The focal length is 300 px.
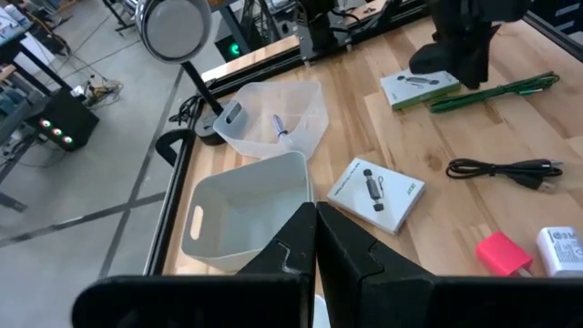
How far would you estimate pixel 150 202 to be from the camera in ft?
6.903

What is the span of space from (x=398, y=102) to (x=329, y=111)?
0.137 metres

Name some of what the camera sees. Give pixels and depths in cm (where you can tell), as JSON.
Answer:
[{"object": "white bin", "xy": [239, 214], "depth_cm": 51.5}, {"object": "green cable", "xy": [496, 91]}]

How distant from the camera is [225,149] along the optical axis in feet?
2.128

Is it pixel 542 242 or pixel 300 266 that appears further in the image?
pixel 542 242

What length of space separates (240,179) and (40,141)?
13.075 feet

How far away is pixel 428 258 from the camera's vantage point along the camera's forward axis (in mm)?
356

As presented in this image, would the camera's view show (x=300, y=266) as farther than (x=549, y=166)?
No

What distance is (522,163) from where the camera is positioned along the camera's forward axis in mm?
361

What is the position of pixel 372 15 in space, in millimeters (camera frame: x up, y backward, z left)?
(361, -704, -189)

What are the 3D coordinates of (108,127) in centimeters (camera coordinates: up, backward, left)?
(43.0, -319.0, 201.3)

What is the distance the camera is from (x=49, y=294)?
192.7cm

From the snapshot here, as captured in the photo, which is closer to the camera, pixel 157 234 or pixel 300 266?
pixel 300 266

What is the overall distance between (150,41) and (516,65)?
0.590 meters

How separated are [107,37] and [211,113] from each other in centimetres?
538.1

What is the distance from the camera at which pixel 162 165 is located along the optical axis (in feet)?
7.699

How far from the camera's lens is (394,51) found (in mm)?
632

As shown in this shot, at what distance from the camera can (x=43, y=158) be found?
3275mm
